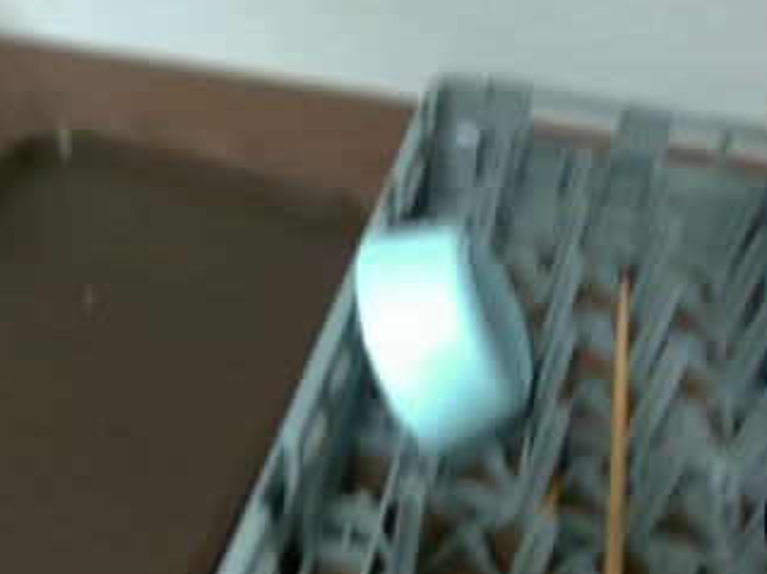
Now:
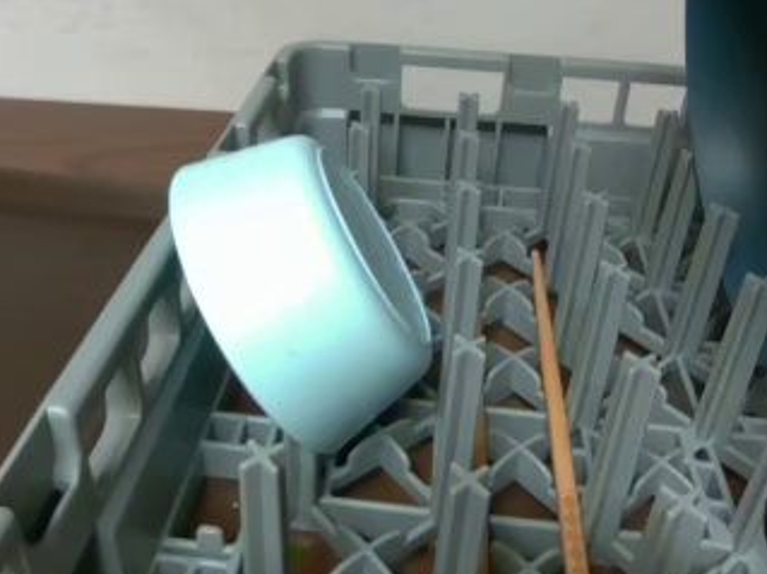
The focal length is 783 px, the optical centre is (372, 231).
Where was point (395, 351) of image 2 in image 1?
[505, 401]
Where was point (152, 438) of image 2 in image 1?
[334, 437]
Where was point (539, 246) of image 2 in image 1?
[629, 275]
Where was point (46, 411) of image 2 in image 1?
[283, 438]
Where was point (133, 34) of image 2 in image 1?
[297, 23]
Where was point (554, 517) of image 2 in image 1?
[603, 522]
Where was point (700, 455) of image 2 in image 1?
[726, 482]
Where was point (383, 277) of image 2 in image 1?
[503, 348]
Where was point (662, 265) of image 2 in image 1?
[731, 306]
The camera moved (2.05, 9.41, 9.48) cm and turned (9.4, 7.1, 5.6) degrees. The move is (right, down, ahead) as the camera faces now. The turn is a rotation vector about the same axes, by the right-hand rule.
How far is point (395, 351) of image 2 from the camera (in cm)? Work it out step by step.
Match in image 1: (505, 401)
Lens distortion: small
Without the rotation = (505, 401) rotated by (-9.4, -7.1, -5.6) degrees = (434, 528)
Disparity in y = 528 - 351 = 177 px
Pixels from centre = 528 - 231 = 297 px
Depth = (focal length · move down - pixels from centre · move ahead) / disparity = (783 · 9.41 - 297 · 9.48) / 177 = (7368.03 - 2815.56) / 177 = 4552.47 / 177 = 25.7 cm
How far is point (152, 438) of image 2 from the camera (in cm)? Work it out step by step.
Match in image 1: (334, 437)
Lens distortion: small
Without the rotation = (334, 437) rotated by (-9.4, -7.1, -5.6) degrees = (259, 593)
Disparity in y = 593 - 438 = 155 px
Pixels from centre = 593 - 231 = 362 px
Depth = (focal length · move down - pixels from centre · move ahead) / disparity = (783 · 9.41 - 362 · 9.48) / 155 = (7368.03 - 3431.76) / 155 = 3936.27 / 155 = 25.4 cm
